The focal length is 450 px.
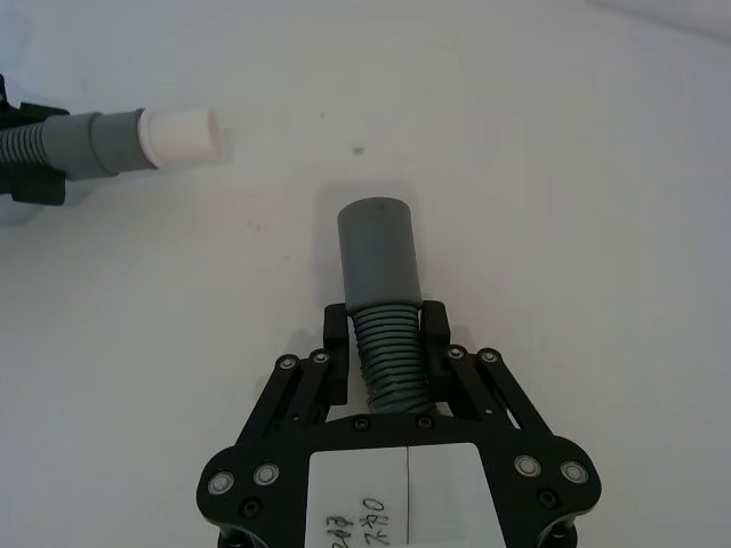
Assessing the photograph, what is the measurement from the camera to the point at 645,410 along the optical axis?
14.8cm

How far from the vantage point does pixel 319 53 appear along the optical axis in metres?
0.214

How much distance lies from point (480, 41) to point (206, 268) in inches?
6.44

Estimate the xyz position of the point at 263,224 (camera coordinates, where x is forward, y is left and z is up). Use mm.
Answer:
(182, 42, 20)

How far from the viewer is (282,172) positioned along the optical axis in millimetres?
190

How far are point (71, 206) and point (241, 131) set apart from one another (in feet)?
0.259

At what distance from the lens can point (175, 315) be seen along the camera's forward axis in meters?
0.170

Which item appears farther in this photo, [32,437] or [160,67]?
[160,67]

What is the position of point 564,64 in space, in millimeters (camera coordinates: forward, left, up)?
(204, -90, 96)

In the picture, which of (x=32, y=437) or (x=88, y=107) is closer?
(x=32, y=437)

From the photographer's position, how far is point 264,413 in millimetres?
130

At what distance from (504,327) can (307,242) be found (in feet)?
0.265

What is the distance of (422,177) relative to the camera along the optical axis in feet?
0.609

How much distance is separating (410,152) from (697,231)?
0.116m

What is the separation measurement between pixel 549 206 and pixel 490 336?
0.196ft

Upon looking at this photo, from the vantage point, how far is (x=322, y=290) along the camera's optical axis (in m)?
0.170

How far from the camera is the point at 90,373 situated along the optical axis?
0.163 metres

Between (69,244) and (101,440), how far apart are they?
0.267 feet

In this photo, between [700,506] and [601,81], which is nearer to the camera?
[700,506]

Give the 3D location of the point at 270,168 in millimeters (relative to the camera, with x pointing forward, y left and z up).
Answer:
(191, 42, 45)

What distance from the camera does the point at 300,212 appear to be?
0.183 m
